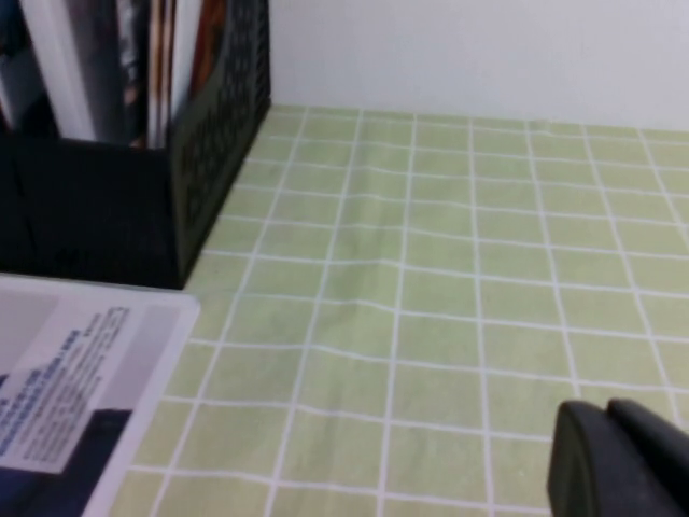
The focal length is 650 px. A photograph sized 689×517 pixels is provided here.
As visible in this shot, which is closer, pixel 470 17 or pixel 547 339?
pixel 547 339

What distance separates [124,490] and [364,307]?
0.17m

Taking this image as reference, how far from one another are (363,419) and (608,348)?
0.15 m

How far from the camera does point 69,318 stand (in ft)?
1.22

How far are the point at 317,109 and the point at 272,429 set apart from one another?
35.5cm

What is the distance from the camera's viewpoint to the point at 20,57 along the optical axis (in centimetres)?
38.5

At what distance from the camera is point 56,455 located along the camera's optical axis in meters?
0.30

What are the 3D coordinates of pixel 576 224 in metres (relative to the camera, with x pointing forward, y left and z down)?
(0.470, -0.172, -0.030)

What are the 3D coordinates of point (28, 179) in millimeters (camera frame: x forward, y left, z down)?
(354, 166, -47)

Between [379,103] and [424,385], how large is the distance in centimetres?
32.7

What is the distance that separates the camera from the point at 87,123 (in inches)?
14.29

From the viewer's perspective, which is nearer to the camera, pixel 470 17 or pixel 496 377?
pixel 496 377

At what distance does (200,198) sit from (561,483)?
33.6 cm

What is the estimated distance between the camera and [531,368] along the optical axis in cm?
36.1

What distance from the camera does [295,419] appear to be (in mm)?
325

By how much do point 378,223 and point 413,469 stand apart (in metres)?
0.20

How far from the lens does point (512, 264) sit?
0.43 meters

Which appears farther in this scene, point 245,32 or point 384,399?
point 245,32

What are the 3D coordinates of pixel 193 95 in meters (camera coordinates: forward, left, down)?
(0.380, 0.083, -0.100)

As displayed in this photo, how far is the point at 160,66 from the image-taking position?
0.34 m

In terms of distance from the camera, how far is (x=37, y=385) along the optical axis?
334 mm
